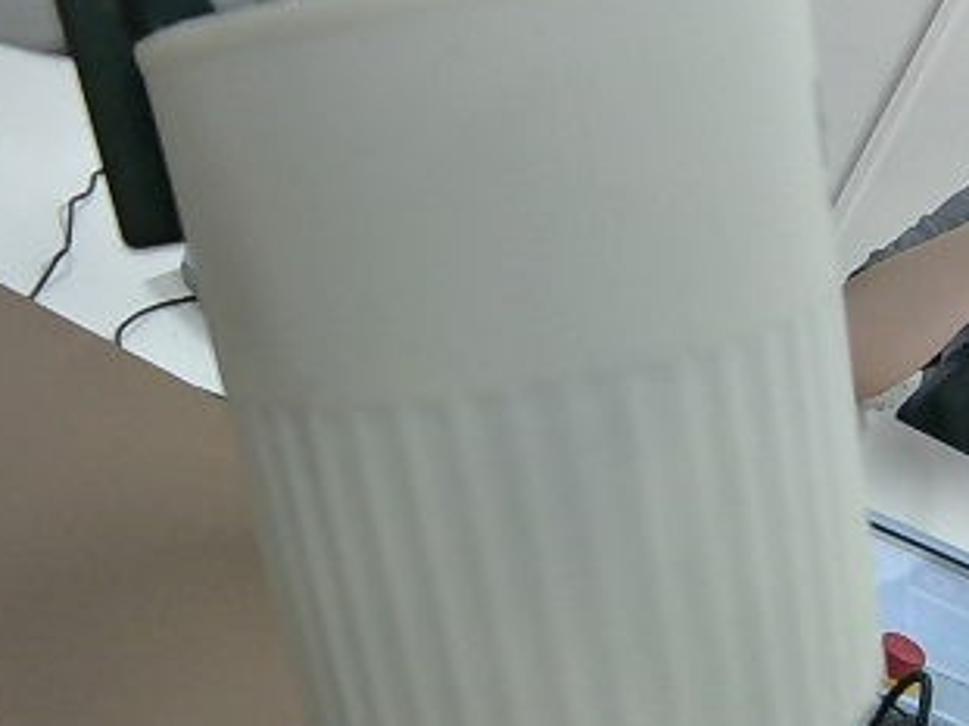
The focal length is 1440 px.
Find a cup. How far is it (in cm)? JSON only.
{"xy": [506, 204], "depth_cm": 11.8}
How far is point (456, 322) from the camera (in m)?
0.121
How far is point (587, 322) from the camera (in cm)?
12.2
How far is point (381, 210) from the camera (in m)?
0.119
